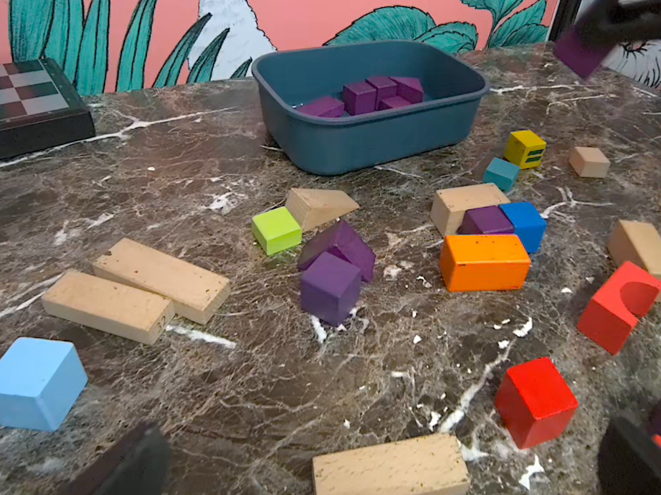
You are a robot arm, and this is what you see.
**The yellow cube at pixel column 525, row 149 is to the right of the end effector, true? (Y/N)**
Y

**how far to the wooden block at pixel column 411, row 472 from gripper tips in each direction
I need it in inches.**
Right 0.6 in, then down 4.8 in, then forward 2.8 in

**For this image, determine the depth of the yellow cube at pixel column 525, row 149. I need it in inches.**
Approx. 18.2 in

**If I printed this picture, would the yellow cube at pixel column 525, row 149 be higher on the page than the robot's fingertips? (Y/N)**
Y

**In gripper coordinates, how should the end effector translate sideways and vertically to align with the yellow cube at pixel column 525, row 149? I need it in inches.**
Right 5.9 in, then down 3.3 in

